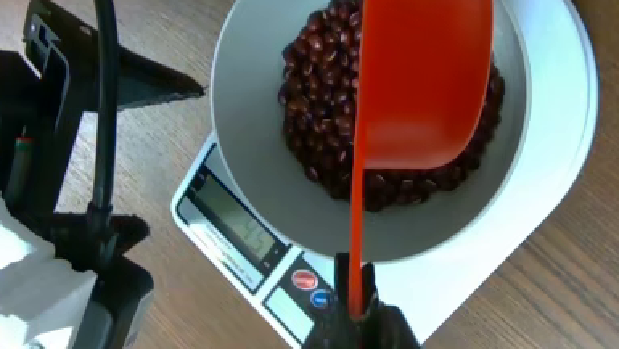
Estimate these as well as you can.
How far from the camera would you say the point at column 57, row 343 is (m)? approx. 0.192 meters
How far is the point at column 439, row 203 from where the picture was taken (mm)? approx. 206 millimeters
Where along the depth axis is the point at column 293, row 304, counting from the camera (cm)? approx. 28.4 centimeters
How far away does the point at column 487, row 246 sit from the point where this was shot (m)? approx. 0.228 meters
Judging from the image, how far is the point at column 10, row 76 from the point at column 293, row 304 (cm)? approx. 16.7 centimeters
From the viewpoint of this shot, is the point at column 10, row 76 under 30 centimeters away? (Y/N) Y
